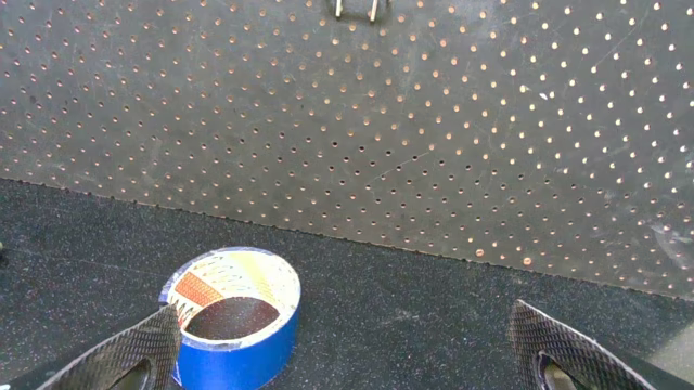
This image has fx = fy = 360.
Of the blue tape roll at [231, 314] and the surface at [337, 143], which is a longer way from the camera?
The surface at [337, 143]
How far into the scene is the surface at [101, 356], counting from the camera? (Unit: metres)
0.068 m
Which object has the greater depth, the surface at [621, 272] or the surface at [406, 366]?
The surface at [621, 272]
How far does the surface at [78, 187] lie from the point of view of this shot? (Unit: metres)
0.392 m
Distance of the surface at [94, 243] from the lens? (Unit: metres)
0.326 m
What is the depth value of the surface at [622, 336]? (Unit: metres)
0.315 m
